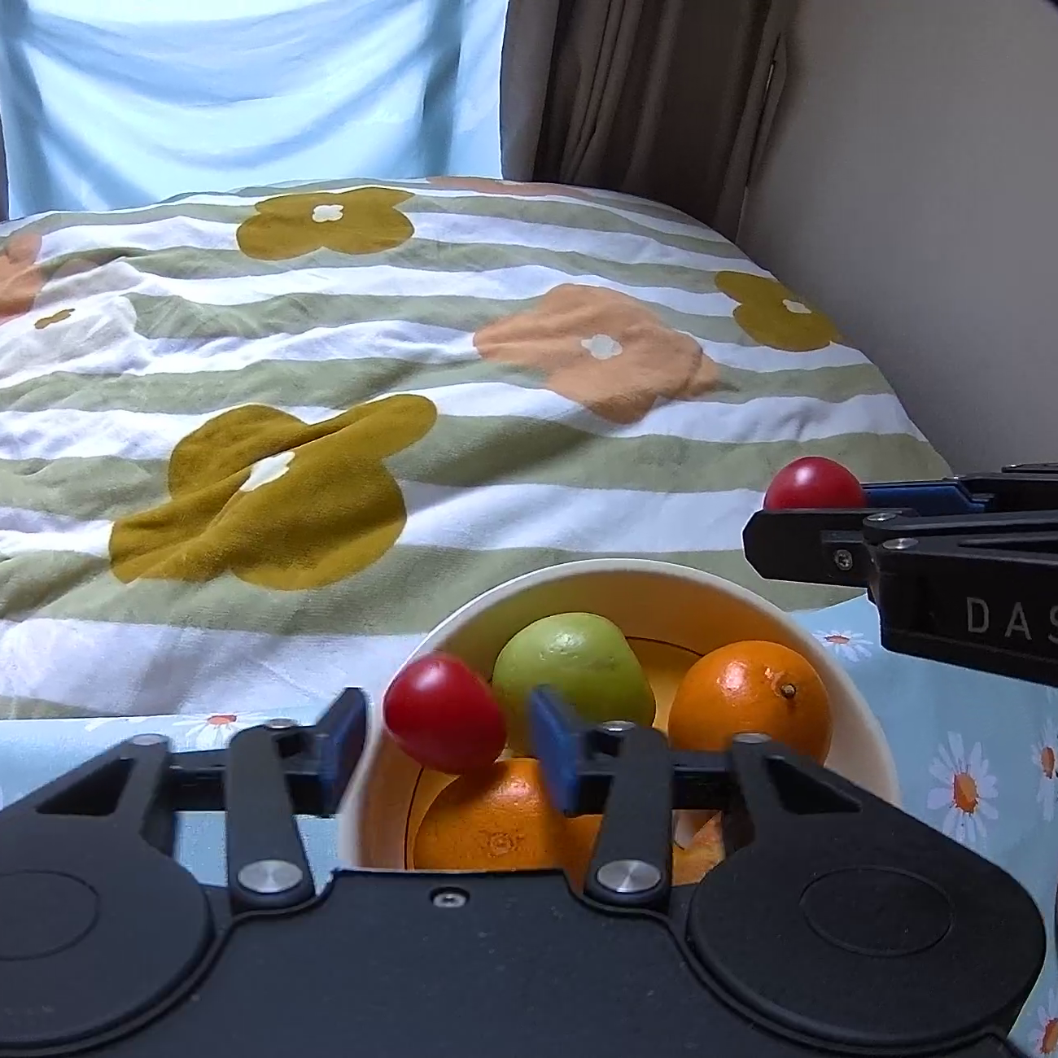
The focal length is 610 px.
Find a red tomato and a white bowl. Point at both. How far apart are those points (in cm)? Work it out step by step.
Red tomato: pixel (443, 714), depth ≈ 14.4 cm
White bowl: pixel (687, 608), depth ≈ 22.3 cm
Offset across the image ≈ 9.6 cm
Depth offset = 22.3 - 14.4 = 7.9 cm
Distance = sqrt(offset across the image^2 + depth offset^2) = sqrt(9.6^2 + 7.9^2) = 12.4 cm
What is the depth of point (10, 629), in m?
0.409
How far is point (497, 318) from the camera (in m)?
0.699
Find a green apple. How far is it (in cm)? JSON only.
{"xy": [583, 655], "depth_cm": 17.9}
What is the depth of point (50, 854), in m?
0.056
